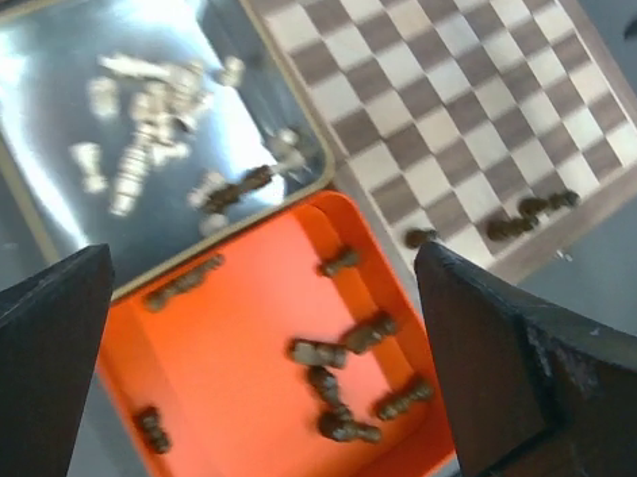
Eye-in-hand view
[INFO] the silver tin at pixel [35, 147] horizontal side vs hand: Left.
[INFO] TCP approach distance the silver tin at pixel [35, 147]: 17 cm.
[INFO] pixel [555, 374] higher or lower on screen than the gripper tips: Lower.
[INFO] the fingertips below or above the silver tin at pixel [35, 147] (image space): Below.
